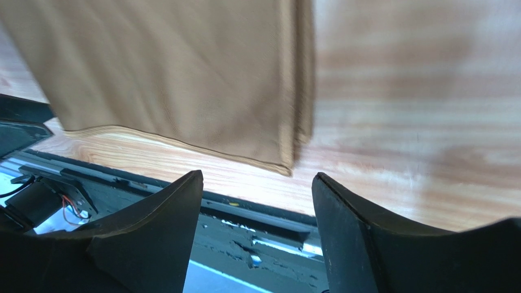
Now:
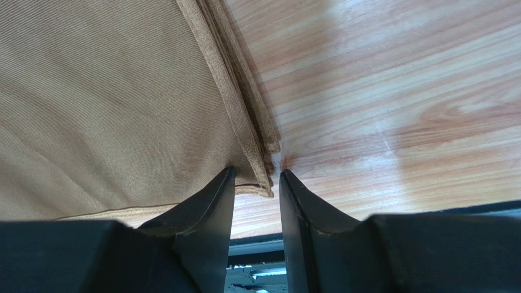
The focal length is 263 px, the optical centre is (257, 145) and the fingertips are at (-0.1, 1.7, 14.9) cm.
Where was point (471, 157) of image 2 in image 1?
[483, 205]
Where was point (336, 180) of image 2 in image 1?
[352, 182]
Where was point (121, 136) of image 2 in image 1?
[193, 82]
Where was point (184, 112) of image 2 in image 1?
[248, 84]
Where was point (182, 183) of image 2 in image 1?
[223, 137]
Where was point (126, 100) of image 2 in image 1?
[209, 57]
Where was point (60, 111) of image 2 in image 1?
[157, 46]
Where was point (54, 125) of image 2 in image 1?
[148, 54]
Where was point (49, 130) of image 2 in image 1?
[142, 55]
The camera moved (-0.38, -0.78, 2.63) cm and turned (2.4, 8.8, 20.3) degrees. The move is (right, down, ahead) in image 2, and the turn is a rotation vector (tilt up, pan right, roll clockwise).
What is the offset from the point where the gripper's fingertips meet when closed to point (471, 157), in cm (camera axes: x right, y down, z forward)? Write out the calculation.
Same point in image 1: (483, 205)
Lens distortion: small
Corrected for the turn = (483, 205) rotated by (-2.4, -8.8, -20.3) degrees = (429, 142)
Parallax in x = 429 - 471 = -42 px
Pixels from centre = 429 - 257 = 172 px
Depth = (focal length * move right - pixels from centre * move ahead) / parallax = (263 * (-0.38) - 172 * 2.63) / (-42) = (-99.94 - 452.36) / (-42) = -552.3 / (-42) = 13.1 cm
Right of the camera = (x - centre x) * depth / focal length = (471 - 257) * 13.1 / 263 = 10.7 cm
Down from the camera = (y - centre y) * depth / focal length = (157 - 145) * 13.1 / 263 = 0.6 cm
Offset = (right, down, depth) - fingertips = (10.7, 0.6, 13.1) - (-0.1, 1.7, 14.9) = (10.8, -1.1, -1.8) cm
Is that point where the fingertips would close? no
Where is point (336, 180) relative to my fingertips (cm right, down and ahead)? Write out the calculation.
Same point in image 1: (352, 182)
Lens distortion: small
Corrected for the turn = (352, 182) rotated by (-2.4, -8.8, -20.3) degrees = (318, 164)
Parallax in x = 318 - 336 = -18 px
Pixels from centre = 318 - 257 = 61 px
Depth = (focal length * move right - pixels from centre * move ahead) / parallax = (263 * (-0.38) - 61 * 2.63) / (-18) = (-99.94 - 160.43) / (-18) = -260.37 / (-18) = 14.5 cm
Right of the camera = (x - centre x) * depth / focal length = (336 - 257) * 14.5 / 263 = 4.4 cm
Down from the camera = (y - centre y) * depth / focal length = (180 - 145) * 14.5 / 263 = 1.9 cm
Offset = (right, down, depth) - fingertips = (4.4, 1.9, 14.5) - (-0.1, 1.7, 14.9) = (4.5, 0.2, -0.4) cm
Is that point where the fingertips would close? maybe
